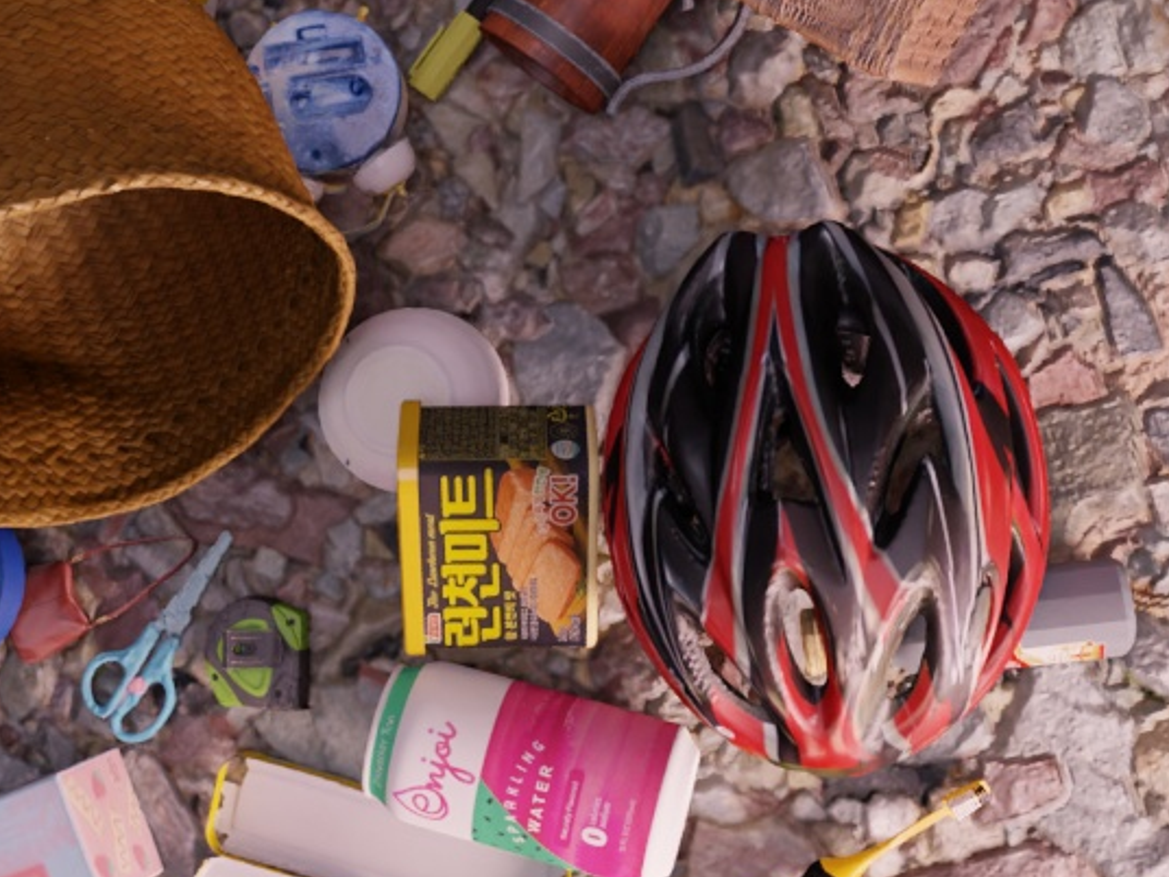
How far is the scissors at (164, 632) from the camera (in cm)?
115.2
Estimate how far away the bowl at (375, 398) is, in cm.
109.9
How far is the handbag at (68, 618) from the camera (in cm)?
115.4
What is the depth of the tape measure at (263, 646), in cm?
112.4
